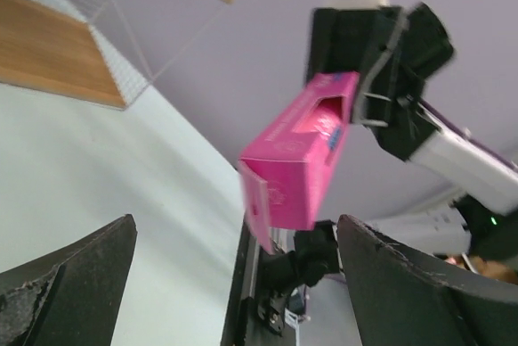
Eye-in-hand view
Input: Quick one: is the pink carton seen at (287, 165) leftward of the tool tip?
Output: Nope
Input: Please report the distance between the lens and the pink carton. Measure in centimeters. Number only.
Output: 14.7
